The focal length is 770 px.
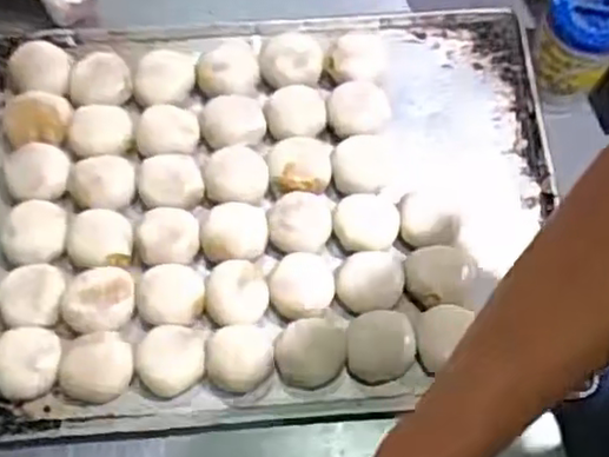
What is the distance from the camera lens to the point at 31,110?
627mm

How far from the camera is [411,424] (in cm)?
42.4

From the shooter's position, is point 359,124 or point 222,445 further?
point 359,124

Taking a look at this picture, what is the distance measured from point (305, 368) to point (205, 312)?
84 mm

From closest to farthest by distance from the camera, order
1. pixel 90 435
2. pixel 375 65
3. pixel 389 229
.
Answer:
1. pixel 90 435
2. pixel 389 229
3. pixel 375 65

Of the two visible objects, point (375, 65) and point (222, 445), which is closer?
point (222, 445)

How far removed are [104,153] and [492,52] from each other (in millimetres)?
340

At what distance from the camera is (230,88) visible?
0.64 m

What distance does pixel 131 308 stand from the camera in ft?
1.84

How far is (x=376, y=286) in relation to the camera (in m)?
0.58

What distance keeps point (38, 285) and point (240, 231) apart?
15.5 centimetres

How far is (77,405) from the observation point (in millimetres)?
542

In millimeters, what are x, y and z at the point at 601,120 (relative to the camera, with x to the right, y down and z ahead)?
(631, -227, 1673)

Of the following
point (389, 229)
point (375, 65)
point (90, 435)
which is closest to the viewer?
point (90, 435)

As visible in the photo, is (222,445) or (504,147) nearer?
(222,445)

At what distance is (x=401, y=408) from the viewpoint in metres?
0.54

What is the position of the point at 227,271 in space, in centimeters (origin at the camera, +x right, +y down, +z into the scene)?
(-5.7, 3.3, 57.7)

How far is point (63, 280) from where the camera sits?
22.47 inches

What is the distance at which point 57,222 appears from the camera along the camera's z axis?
59.2 centimetres

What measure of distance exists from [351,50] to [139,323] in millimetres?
290

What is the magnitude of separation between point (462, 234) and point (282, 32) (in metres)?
0.25

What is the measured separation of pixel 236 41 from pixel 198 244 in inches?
7.60

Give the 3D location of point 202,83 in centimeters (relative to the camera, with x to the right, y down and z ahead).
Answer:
(-8.5, -11.9, 65.0)
